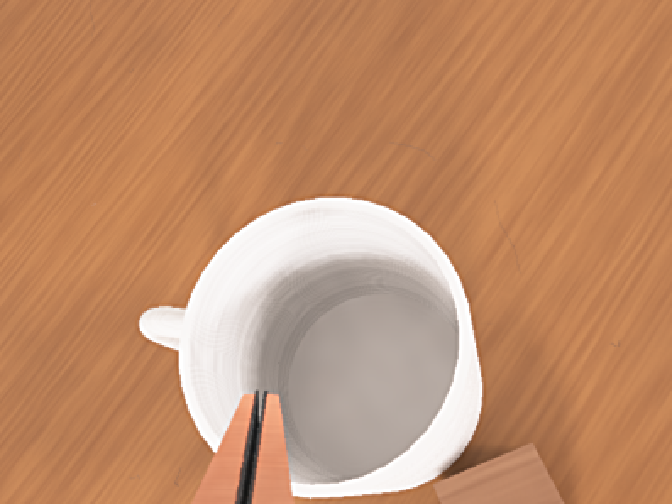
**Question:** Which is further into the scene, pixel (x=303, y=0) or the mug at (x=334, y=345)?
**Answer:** Pixel (x=303, y=0)

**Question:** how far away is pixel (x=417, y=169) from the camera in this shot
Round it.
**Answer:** 29 cm

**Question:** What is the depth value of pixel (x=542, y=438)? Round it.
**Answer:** 23 cm

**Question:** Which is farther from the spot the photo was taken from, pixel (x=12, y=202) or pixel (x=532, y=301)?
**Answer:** Pixel (x=12, y=202)

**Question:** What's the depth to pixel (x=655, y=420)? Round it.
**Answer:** 23 cm

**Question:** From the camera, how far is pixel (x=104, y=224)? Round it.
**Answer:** 32 cm

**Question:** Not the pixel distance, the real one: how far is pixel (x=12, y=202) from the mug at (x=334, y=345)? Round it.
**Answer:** 22 cm

